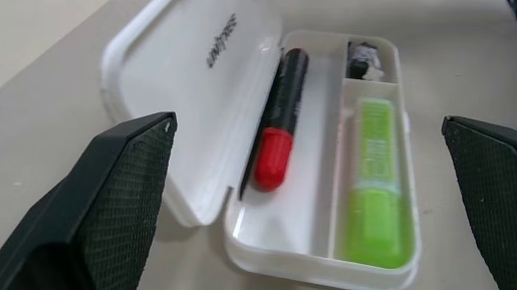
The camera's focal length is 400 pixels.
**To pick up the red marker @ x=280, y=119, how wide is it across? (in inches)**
Just about 0.6 in.

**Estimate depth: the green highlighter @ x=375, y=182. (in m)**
0.186 m or so.

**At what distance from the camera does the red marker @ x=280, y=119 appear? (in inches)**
8.5 in or so.

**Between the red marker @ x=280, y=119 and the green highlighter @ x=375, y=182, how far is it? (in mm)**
It's about 61 mm.

